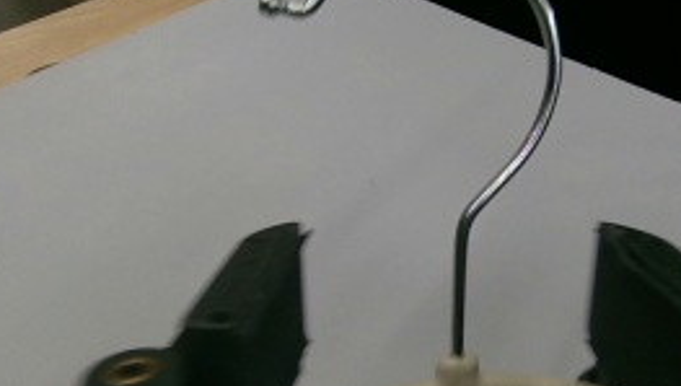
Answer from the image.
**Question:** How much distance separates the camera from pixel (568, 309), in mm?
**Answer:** 254 millimeters.

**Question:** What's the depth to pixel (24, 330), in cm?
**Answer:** 24.0 centimeters.

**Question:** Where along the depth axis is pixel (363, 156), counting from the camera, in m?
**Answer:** 0.328 meters.

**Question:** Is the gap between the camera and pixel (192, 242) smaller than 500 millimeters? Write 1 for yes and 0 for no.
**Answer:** 1

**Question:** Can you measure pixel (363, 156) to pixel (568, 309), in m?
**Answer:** 0.141 meters.

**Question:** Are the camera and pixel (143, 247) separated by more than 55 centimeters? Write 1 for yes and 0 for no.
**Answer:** 0

